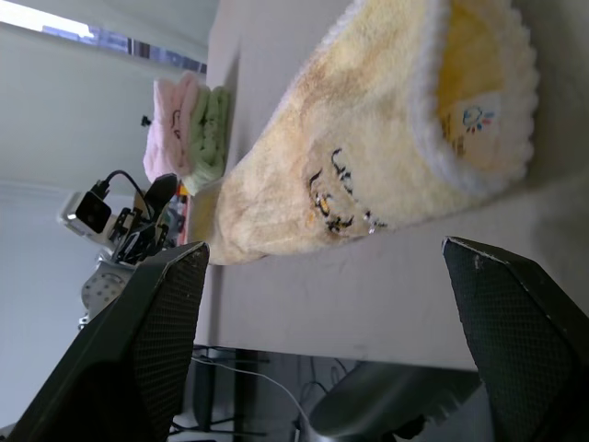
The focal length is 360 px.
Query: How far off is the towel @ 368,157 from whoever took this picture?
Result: 12.6cm
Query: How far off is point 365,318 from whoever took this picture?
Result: 17.6cm
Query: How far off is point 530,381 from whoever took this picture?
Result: 6.7cm
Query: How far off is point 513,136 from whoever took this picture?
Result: 10.0cm
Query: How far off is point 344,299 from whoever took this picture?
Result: 19.6cm
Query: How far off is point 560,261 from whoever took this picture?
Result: 9.7cm
